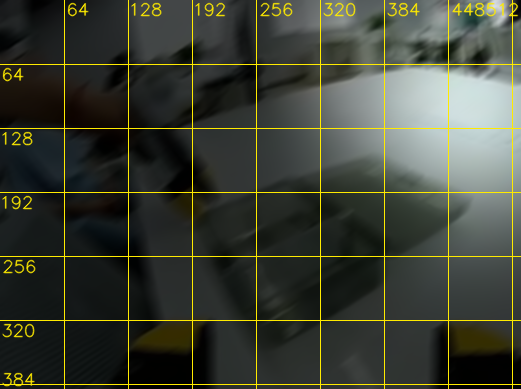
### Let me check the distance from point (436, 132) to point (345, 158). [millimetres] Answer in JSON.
{"answer_mm": 195}

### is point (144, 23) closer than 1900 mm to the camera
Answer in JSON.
{"answer": false}

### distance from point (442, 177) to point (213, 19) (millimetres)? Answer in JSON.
{"answer_mm": 5126}

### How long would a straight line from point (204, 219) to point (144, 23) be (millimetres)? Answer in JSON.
{"answer_mm": 5160}

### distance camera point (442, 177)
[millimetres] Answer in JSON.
{"answer_mm": 359}

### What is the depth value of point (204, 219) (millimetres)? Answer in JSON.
{"answer_mm": 315}

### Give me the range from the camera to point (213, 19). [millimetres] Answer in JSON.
{"answer_mm": 4479}

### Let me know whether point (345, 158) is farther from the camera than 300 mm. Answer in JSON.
{"answer": true}

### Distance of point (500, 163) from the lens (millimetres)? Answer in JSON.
{"answer_mm": 352}

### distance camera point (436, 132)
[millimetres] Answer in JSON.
{"answer_mm": 491}

